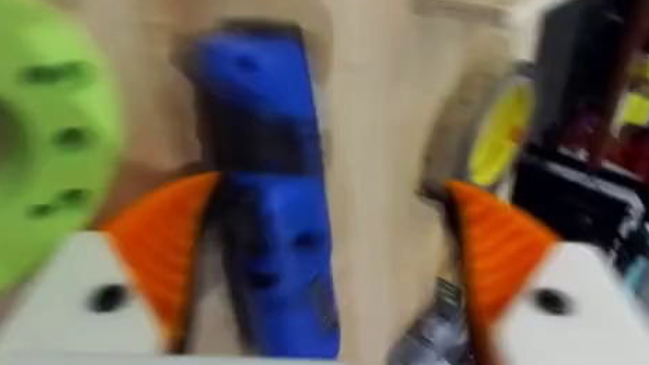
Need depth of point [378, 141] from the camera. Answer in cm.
29.9 centimeters
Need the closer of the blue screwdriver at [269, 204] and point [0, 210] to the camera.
point [0, 210]
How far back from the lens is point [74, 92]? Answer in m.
0.138 meters
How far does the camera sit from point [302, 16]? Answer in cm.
21.5 centimeters
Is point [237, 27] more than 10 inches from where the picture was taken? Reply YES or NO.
NO
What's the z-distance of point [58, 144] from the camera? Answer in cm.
14.2 centimeters
